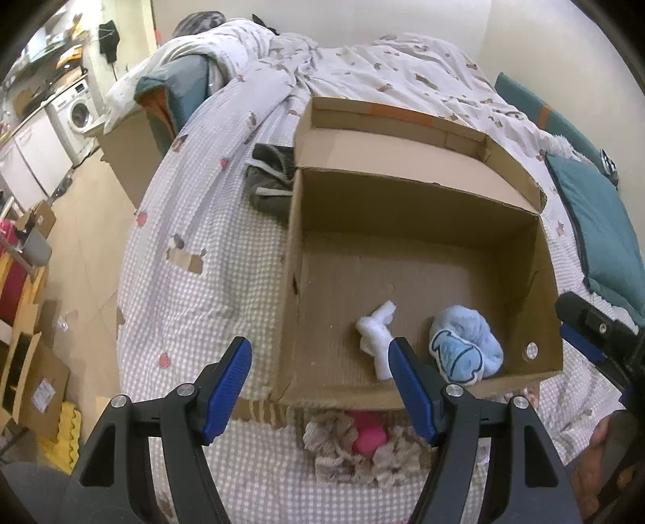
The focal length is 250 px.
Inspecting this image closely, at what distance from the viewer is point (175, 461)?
0.140 feet

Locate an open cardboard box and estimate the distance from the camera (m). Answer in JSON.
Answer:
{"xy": [407, 194], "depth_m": 0.216}

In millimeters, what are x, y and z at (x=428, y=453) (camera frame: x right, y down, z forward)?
(111, 184, 187)

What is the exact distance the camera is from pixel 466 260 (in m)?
0.29

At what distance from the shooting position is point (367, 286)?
0.28 metres

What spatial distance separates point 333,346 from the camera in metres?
0.25

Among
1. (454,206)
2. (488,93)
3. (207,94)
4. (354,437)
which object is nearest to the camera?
(354,437)

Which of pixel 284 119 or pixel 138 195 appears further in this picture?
pixel 138 195

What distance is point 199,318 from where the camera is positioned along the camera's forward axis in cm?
25.6

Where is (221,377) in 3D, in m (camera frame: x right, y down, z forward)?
(-0.037, 0.039, 0.083)

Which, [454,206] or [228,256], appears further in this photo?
[228,256]

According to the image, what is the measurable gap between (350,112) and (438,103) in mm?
546

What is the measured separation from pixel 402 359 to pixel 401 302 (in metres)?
0.18

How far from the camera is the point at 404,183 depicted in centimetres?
20.4

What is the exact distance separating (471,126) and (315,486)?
0.83m

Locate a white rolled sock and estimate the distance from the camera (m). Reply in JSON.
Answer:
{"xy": [377, 343], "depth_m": 0.228}

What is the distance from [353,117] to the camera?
310 mm

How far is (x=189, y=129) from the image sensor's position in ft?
1.12

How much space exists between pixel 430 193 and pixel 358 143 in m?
0.12

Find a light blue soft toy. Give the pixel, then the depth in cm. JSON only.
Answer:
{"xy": [466, 351], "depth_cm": 19.8}
